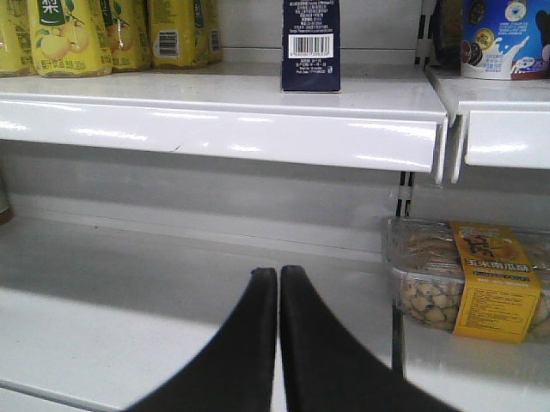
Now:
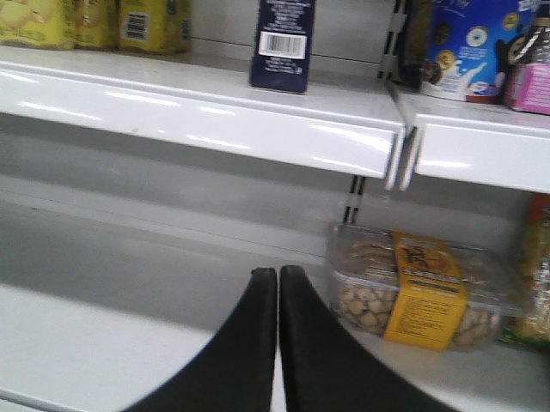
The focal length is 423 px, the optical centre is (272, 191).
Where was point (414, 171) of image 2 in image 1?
[464, 161]
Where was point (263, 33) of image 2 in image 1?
[290, 37]
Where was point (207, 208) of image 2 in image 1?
[257, 213]
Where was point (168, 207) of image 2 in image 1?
[219, 215]
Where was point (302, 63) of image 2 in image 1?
[333, 62]
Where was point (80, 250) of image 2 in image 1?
[141, 263]
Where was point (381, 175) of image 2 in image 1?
[429, 168]
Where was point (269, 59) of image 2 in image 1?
[299, 62]
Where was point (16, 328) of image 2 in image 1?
[89, 343]
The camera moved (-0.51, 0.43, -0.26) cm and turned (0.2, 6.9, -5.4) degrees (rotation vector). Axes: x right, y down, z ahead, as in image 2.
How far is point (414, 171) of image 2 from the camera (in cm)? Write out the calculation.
Same point in image 1: (464, 161)
Lens distortion: small
Corrected for the turn = (464, 161) rotated by (-0.2, -6.9, 5.4) degrees = (407, 179)
Shift in y = 179 - 171 = 8 px, too small to triangulate
Depth ≈ 23.1 cm
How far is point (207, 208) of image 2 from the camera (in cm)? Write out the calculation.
Same point in image 1: (257, 213)
Lens distortion: small
Corrected for the turn = (257, 213) rotated by (-0.2, -6.9, 5.4) degrees = (203, 211)
Shift in x = 203 - 207 = -4 px, too small to triangulate
Depth ≈ 67.3 cm
